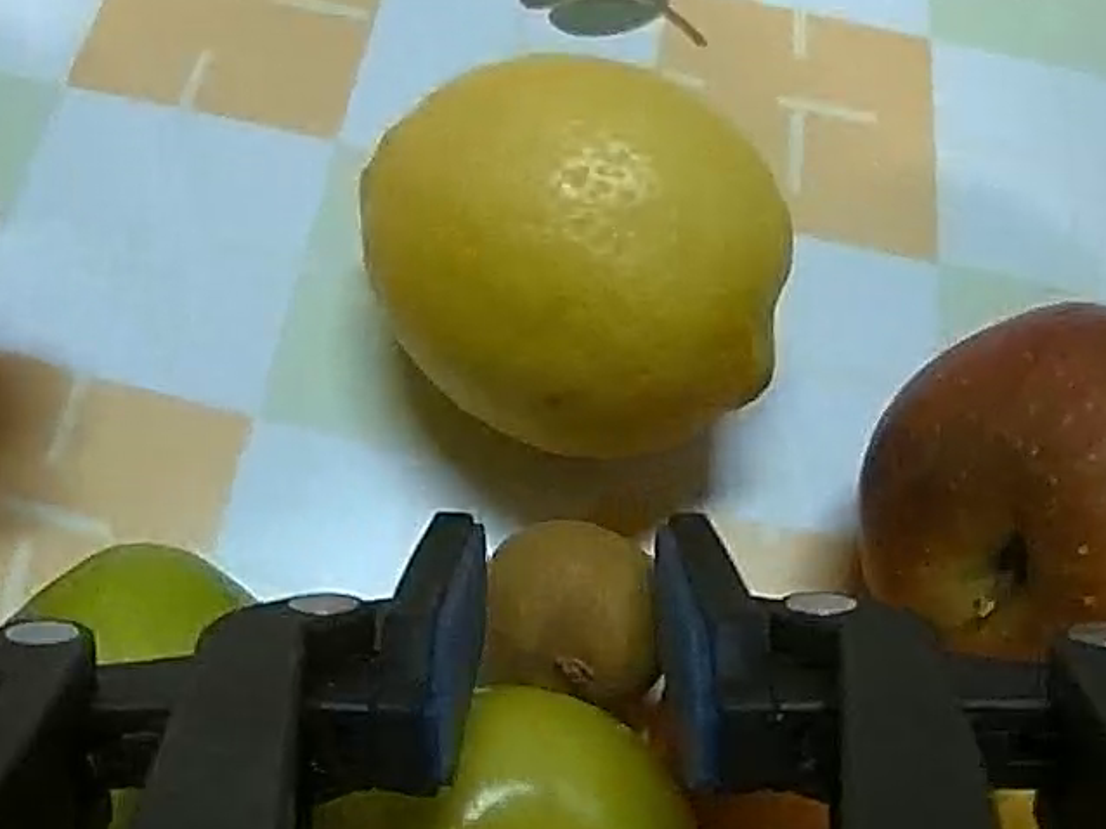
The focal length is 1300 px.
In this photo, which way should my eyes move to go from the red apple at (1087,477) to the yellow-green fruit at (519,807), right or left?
left
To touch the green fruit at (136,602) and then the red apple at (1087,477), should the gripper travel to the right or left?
right
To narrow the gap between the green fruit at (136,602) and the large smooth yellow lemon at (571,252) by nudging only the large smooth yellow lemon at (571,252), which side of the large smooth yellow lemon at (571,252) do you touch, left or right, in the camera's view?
right
